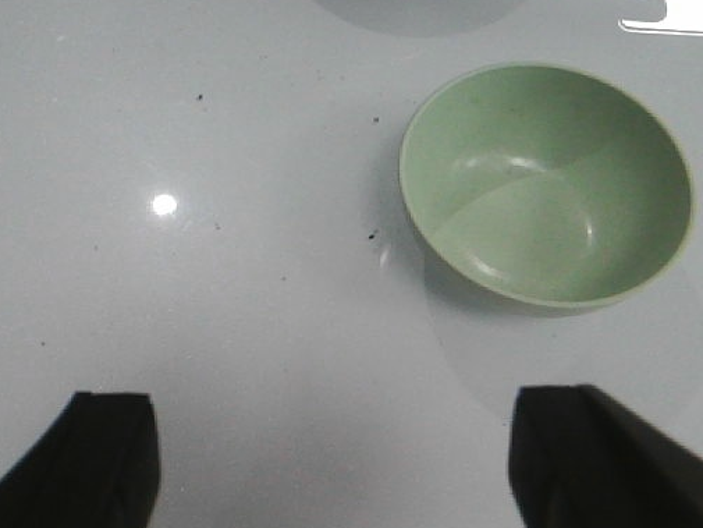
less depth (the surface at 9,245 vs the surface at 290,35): the surface at 9,245
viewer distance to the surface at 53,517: 7.9cm
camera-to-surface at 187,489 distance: 30.9cm
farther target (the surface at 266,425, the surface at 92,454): the surface at 266,425
